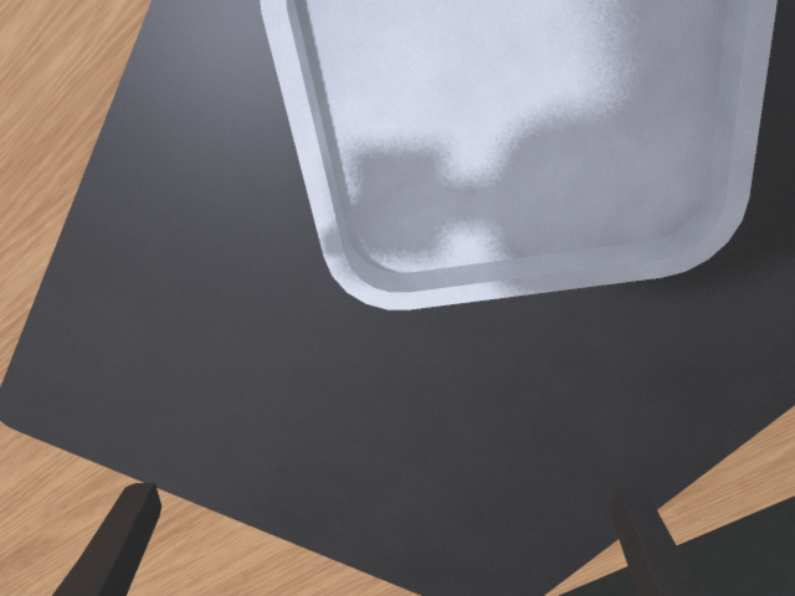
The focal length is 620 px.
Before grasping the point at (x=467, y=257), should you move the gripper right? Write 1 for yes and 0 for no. 1
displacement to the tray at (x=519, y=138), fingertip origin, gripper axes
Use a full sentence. In the tool frame, the tray is offset from the fingertips by 0.043 m right, 0.041 m up and 0.124 m forward.
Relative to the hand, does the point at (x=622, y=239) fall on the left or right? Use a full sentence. Relative to my fingers, the point at (x=622, y=239) is on my right.
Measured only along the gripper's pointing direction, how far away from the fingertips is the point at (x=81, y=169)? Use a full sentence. The point at (x=81, y=169) lies ahead of the gripper tips, along the gripper axis, by 0.128 m.
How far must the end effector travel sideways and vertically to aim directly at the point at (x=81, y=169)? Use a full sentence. The sideways and vertical offset from the gripper's axis to the point at (x=81, y=169) is 0.116 m left and 0.027 m up.
